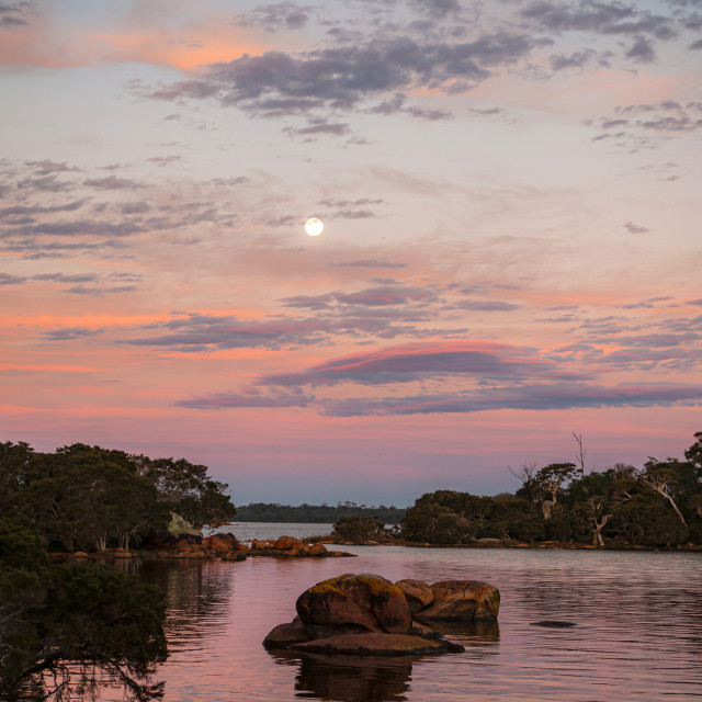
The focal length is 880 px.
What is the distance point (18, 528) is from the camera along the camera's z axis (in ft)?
71.5

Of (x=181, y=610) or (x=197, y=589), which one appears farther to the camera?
(x=197, y=589)

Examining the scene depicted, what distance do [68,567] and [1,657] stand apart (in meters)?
2.90

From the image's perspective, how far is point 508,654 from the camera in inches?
1403

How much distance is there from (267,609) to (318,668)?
22202 mm

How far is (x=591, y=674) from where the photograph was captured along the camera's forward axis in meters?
31.2

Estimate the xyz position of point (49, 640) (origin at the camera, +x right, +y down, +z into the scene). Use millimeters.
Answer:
(-7072, 6788, 20625)

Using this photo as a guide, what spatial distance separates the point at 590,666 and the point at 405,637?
7318 mm

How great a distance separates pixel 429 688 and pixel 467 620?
63.4 ft

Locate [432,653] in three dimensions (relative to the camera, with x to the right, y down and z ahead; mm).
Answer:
(3266, 12076, 35094)

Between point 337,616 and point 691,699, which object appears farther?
point 337,616

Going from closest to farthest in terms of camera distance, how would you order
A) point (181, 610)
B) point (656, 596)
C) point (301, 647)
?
point (301, 647) → point (181, 610) → point (656, 596)

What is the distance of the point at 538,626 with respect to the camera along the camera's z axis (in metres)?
45.1

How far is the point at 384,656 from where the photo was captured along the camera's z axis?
34125 millimetres

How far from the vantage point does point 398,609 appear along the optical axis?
3756 centimetres

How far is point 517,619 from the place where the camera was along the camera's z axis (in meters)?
48.8

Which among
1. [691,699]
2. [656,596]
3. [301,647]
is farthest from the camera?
[656,596]

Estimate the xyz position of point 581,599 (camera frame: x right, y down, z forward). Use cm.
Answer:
(1632, 1756, 6206)

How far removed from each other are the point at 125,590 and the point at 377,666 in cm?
1348

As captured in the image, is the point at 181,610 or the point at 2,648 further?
the point at 181,610

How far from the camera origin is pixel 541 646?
124 feet

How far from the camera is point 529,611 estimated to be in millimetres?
53125

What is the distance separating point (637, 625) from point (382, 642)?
59.9ft
